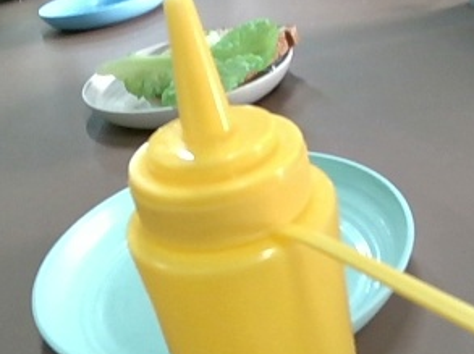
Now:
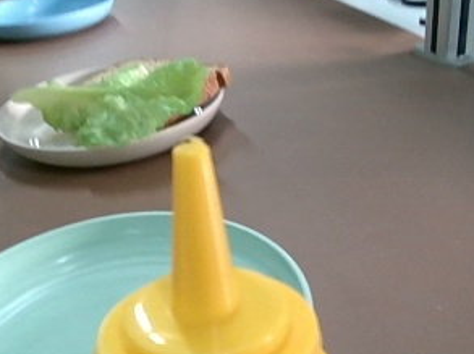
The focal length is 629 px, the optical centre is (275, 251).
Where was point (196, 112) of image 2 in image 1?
[271, 68]
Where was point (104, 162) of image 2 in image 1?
hidden
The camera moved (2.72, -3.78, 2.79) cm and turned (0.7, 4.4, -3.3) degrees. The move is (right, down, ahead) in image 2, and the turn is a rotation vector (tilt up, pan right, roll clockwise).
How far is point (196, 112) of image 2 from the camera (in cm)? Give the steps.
Same point in image 1: (271, 68)
Lens distortion: small
Without the rotation = (271, 68) rotated by (-0.7, -4.4, 3.3) degrees = (233, 74)
Disparity in y = 74 − 112 = -38 px
Pixels from centre = 74 − 251 = -177 px
Depth = (focal length × move down − pixels from centre × move ahead) / disparity = (629 × (-3.78) − (-177) × 2.79) / (-38) = (-2377.62 − (-493.83)) / (-38) = -1883.79 / (-38) = 49.6 cm
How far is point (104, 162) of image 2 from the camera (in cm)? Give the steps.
Same point in image 1: hidden, so can't triangulate
Depth by eye ≈ 48.4 cm
